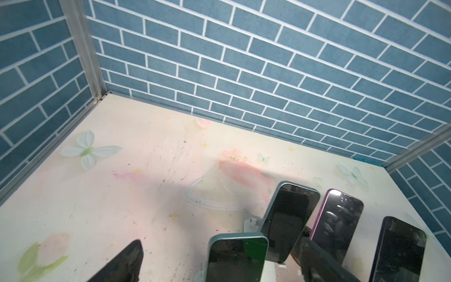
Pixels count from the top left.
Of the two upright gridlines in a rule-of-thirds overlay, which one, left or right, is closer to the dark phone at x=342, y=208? right
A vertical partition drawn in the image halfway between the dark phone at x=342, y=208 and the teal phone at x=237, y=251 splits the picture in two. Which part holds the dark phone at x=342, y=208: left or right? right
